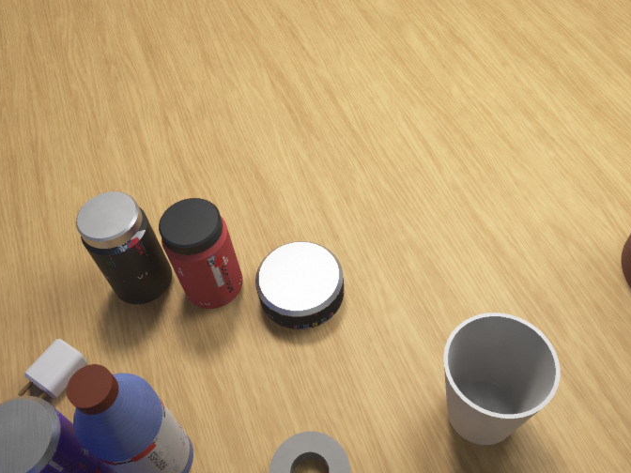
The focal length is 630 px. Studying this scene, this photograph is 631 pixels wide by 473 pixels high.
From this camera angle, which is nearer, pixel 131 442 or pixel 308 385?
pixel 131 442

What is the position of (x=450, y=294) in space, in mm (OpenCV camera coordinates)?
(133, 57, 617)

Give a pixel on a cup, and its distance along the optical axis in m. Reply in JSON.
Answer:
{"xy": [497, 375], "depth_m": 0.545}

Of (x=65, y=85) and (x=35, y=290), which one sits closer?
(x=35, y=290)

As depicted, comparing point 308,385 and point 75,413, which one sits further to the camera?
point 308,385

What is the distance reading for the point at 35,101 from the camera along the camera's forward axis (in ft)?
2.717

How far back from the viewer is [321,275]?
599mm

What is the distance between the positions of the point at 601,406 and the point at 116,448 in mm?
400

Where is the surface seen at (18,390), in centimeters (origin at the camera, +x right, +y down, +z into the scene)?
(-28.0, 14.5, 59.1)

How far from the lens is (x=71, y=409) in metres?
0.576

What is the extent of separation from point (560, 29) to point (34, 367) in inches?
29.68

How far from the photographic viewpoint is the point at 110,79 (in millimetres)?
844

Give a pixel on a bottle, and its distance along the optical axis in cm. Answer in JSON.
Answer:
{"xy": [127, 423], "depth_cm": 42.9}

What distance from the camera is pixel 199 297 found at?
23.73 inches

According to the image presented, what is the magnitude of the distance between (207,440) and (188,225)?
0.622 feet

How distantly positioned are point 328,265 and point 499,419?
0.224 metres

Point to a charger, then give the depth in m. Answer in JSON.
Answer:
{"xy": [53, 369], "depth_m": 0.576}

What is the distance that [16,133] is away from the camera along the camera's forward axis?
2.609ft

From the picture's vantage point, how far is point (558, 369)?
45.8 centimetres

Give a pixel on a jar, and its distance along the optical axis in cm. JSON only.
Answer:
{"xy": [124, 247], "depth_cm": 55.8}

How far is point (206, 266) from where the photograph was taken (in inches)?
22.07
